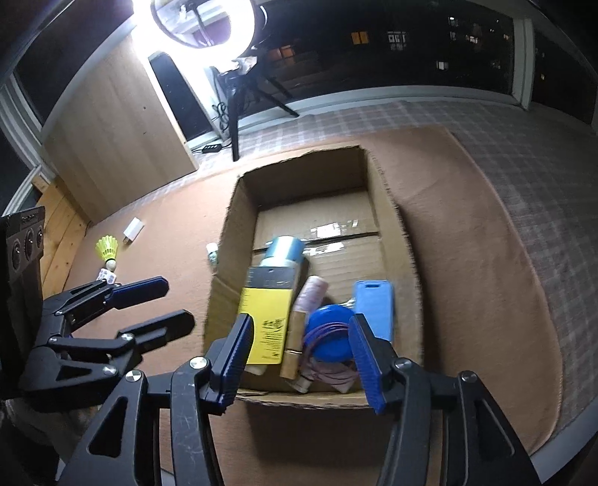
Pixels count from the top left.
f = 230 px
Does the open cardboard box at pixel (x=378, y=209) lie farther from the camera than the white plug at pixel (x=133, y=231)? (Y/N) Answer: N
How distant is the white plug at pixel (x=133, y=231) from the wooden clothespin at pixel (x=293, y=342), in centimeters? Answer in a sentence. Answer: Measured point to point, the wooden clothespin at pixel (x=293, y=342) and the white plug at pixel (x=133, y=231) are 45.1 centimeters apart.
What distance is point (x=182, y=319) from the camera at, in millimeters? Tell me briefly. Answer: From the lens, point (x=182, y=319) is about 132 millimeters away.
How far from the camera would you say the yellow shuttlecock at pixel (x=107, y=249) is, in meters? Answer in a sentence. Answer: The range from the camera to the yellow shuttlecock at pixel (x=107, y=249) is 0.391 meters.
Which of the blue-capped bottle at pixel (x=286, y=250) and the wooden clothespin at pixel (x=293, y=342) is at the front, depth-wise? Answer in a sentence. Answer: Comparing the blue-capped bottle at pixel (x=286, y=250) and the wooden clothespin at pixel (x=293, y=342), the smaller distance from the camera belongs to the wooden clothespin.
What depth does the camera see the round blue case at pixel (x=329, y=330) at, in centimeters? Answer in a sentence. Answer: In this image, the depth of the round blue case at pixel (x=329, y=330) is roughly 17.9 centimeters.
